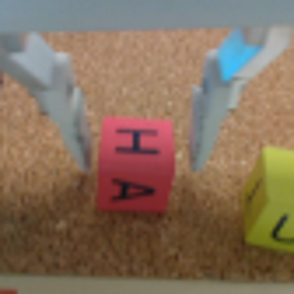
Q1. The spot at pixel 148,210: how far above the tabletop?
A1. around 0.000 metres

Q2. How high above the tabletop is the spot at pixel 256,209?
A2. around 0.022 metres

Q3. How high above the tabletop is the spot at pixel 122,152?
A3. around 0.035 metres

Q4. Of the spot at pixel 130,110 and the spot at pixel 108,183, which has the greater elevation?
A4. the spot at pixel 108,183

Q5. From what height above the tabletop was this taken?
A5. around 0.164 metres

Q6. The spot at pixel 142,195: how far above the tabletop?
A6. around 0.015 metres

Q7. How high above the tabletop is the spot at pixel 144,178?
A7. around 0.028 metres

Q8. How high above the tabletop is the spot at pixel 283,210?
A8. around 0.032 metres

